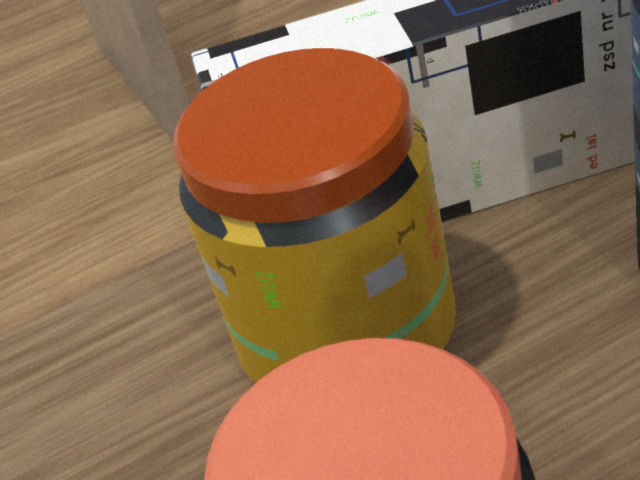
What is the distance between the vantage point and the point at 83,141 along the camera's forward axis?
1868 mm

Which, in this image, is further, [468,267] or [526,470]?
[468,267]

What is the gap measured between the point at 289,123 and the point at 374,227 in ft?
0.139

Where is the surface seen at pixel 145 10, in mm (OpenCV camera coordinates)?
(-250, -329, 1625)

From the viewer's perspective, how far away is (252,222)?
1.123 ft

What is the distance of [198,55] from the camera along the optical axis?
0.425 m

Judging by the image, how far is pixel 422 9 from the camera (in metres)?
0.417

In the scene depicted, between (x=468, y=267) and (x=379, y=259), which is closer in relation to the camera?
(x=379, y=259)

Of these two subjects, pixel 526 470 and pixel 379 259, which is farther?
pixel 379 259

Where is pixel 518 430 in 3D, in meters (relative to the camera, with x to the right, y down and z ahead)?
(0.065, 0.062, 0.371)

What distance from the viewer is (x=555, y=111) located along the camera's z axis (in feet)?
1.422

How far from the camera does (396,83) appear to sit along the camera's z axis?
0.356 m

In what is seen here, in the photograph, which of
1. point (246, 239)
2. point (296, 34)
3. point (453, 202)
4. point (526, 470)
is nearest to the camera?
point (526, 470)

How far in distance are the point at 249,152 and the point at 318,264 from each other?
0.131 feet

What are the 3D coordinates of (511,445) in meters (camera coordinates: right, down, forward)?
(0.039, 0.042, 0.232)

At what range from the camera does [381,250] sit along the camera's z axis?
34.8 centimetres

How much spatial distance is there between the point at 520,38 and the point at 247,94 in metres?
0.108

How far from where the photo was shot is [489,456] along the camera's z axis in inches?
9.03

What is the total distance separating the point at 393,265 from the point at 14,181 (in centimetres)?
155.6

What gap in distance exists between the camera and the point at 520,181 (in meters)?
0.451

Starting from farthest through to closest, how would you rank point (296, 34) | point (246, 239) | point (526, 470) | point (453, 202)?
1. point (453, 202)
2. point (296, 34)
3. point (246, 239)
4. point (526, 470)

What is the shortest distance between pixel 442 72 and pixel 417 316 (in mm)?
94

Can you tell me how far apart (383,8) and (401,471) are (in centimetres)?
23.4
